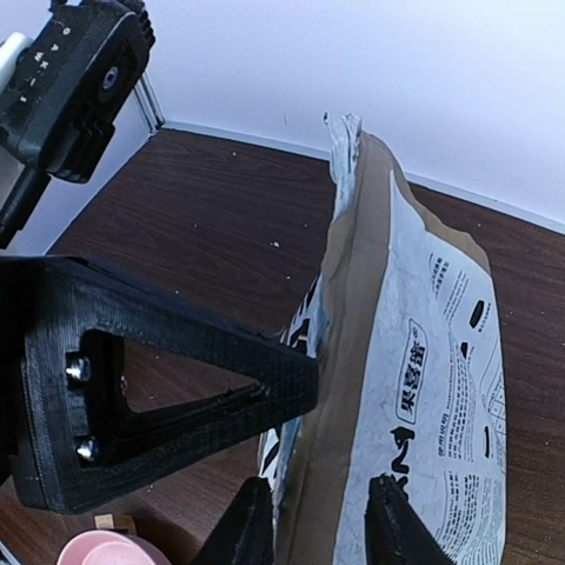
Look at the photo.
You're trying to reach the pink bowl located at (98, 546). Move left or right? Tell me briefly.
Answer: Hmm, left.
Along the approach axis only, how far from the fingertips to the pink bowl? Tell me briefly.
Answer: I'd say 10.3 cm.
